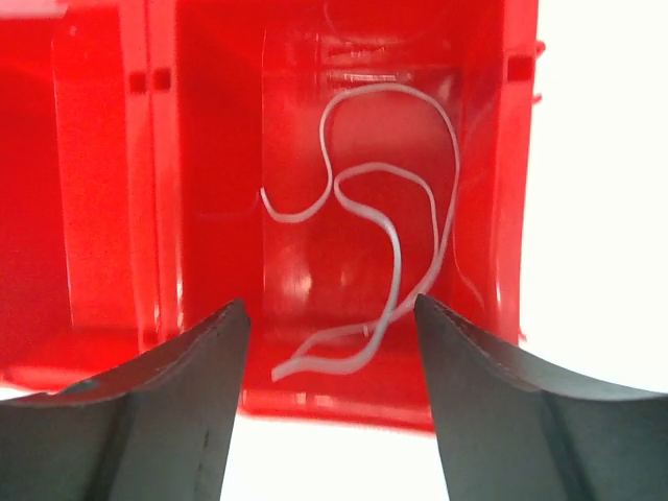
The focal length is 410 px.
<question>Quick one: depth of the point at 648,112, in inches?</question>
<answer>7.1 inches</answer>
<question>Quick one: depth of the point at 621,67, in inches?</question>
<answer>7.0 inches</answer>
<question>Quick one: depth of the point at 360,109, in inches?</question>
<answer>7.5 inches</answer>
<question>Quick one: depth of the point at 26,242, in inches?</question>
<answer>8.1 inches</answer>
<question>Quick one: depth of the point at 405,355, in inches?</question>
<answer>7.8 inches</answer>
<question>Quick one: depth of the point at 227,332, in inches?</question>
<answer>4.8 inches</answer>
